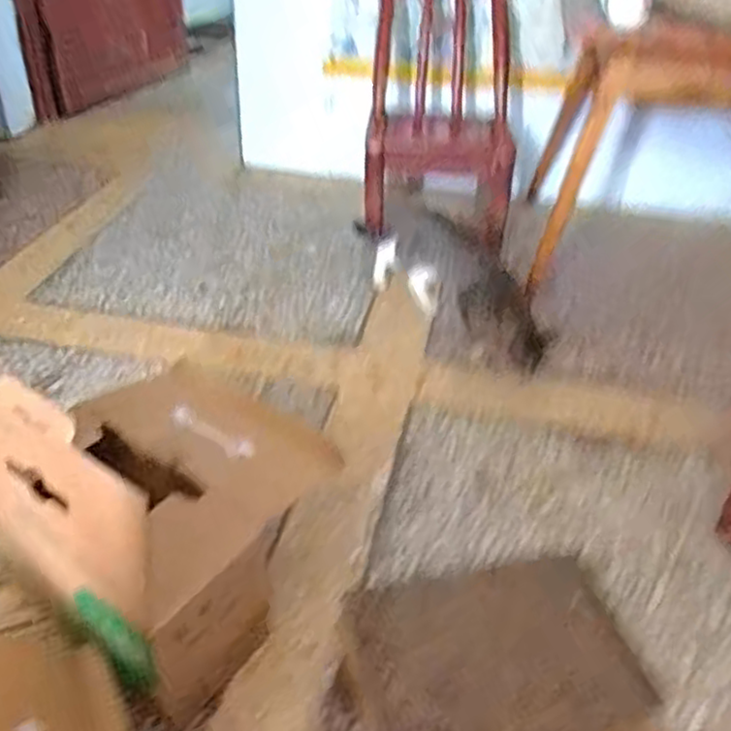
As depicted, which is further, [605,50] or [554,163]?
[554,163]

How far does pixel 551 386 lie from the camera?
154.1cm

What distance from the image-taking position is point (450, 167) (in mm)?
2041

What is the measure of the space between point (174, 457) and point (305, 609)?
0.295 meters

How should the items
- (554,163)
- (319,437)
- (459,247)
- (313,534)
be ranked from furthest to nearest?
(554,163), (459,247), (313,534), (319,437)

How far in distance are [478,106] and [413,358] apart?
931 mm

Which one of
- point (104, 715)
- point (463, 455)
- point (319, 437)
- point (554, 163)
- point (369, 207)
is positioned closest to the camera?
point (104, 715)

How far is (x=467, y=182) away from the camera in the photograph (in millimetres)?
2053

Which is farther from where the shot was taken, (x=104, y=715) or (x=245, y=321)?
(x=245, y=321)

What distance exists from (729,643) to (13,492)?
98.6 cm

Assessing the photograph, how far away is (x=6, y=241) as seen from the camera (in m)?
2.135

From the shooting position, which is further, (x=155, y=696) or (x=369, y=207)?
(x=369, y=207)

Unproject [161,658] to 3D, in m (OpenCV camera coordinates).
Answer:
(-0.240, 0.345, 0.864)

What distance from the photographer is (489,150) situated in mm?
1966

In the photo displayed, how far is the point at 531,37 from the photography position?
197.8 centimetres

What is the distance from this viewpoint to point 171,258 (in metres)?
2.044

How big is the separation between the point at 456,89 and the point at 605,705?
168.9cm

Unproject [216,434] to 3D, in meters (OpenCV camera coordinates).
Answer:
(-0.214, 0.099, 1.050)

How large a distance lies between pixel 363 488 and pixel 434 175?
43.87 inches

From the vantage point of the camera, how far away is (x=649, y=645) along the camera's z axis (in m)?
1.060

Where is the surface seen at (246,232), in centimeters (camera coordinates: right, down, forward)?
(-33.3, -37.4, 203.4)

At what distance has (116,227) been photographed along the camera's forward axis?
2.108 meters

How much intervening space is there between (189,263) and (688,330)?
1.280 meters
